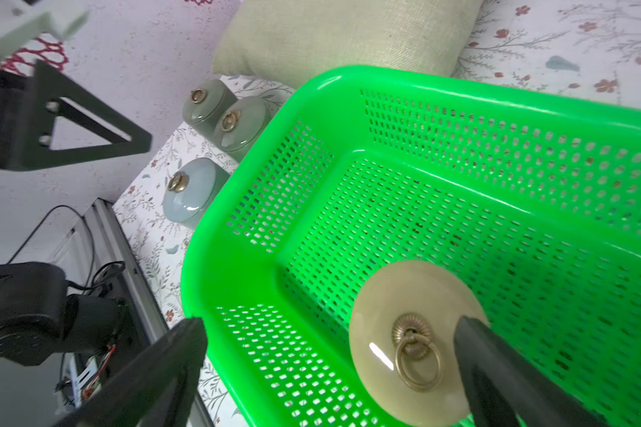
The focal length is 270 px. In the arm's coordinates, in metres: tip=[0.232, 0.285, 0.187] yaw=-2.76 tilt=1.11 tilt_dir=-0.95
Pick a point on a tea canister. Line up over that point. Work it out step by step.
Tea canister: at (415, 342)
Going straight down, the gripper lands at: (388, 351)
Error right in the image ≈ 0.015 m
Error up in the image ≈ 0.004 m
Image right, in the arm's axes = (cos(yaw), sin(yaw)) = (cos(-2.76), sin(-2.76)) = (-0.928, -0.372)
Image up, in the arm's axes = (-sin(yaw), cos(yaw)) = (0.372, -0.928)
Move = error right × image right + error up × image up = 0.015 × (-0.928, -0.372) + 0.004 × (0.372, -0.928) = (-0.012, -0.009) m
New position = tip + move = (0.232, 0.285) + (-0.012, -0.009) = (0.220, 0.276) m
Distance to move = √((-0.012)² + (-0.009)²) = 0.015 m
Lined up already (within 0.02 m)? 0.015 < 0.02, so yes
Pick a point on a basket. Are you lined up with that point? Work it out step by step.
Basket: at (448, 85)
Going straight down, the gripper lands at: (388, 351)
Error right in the image ≈ 0.070 m
Error up in the image ≈ 0.171 m
Image right, in the arm's axes = (cos(yaw), sin(yaw)) = (cos(-2.76), sin(-2.76)) = (-0.928, -0.372)
Image up, in the arm's axes = (-sin(yaw), cos(yaw)) = (0.372, -0.928)
Move = error right × image right + error up × image up = 0.070 × (-0.928, -0.372) + 0.171 × (0.372, -0.928) = (-0.001, -0.185) m
New position = tip + move = (0.232, 0.285) + (-0.001, -0.185) = (0.231, 0.100) m
Distance to move = √((-0.001)² + (-0.185)²) = 0.185 m
Lined up (within 0.02 m)? 0.185 ≥ 0.02, so no
